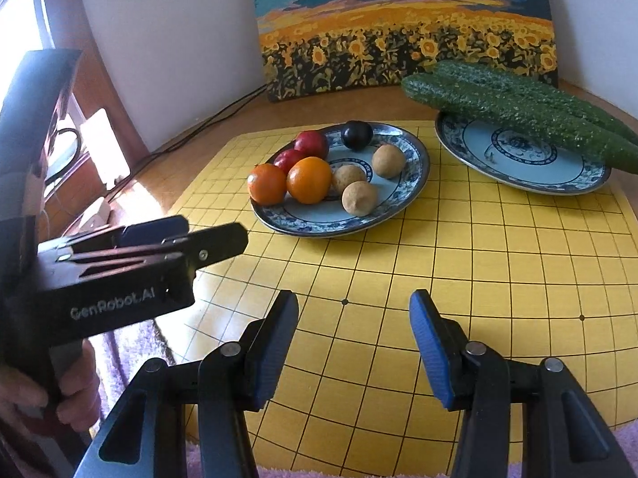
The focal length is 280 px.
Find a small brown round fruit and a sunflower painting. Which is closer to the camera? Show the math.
Small brown round fruit: at (388, 159), depth ≈ 19.8 cm
Sunflower painting: at (355, 6), depth ≈ 32.4 cm
Depths: 19.8 < 32.4
Answer: small brown round fruit
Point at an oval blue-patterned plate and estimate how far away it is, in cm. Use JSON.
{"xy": [323, 220], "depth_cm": 19.5}
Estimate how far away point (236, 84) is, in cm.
46.5
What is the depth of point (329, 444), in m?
0.099
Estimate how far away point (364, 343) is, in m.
0.134
